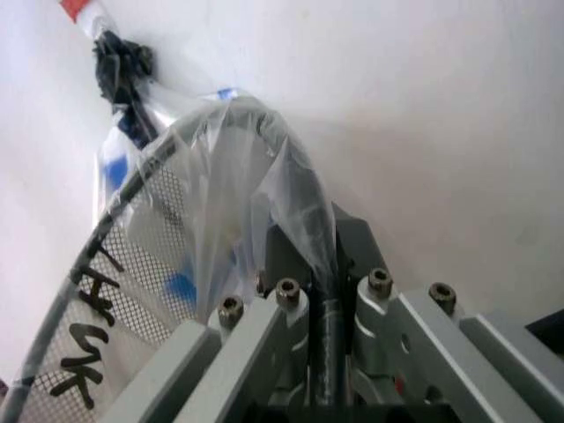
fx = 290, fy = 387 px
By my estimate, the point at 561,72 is 11.9 inches from the camera.
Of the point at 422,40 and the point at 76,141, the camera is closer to the point at 422,40.
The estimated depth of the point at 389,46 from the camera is 12.9 inches.
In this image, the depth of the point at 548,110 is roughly 12.4 inches.
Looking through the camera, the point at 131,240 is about 8.1 inches away.
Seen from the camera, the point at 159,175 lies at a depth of 7.5 inches.
